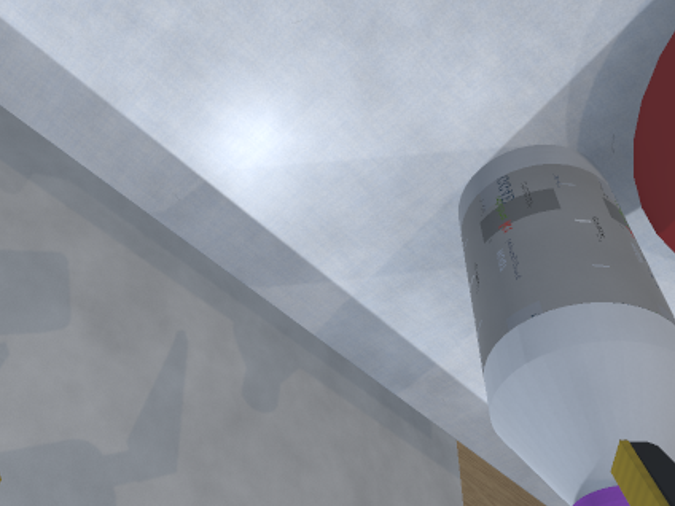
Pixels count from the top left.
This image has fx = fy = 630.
How far from the camera would you say the bottle at pixel (575, 344) is? Roughly is fine.
19 centimetres

I need to know which of the spot at (522, 322) and the spot at (13, 452) is farther from the camera.
the spot at (13, 452)

Say the depth of the spot at (521, 250). Roughly is fine.
22 centimetres

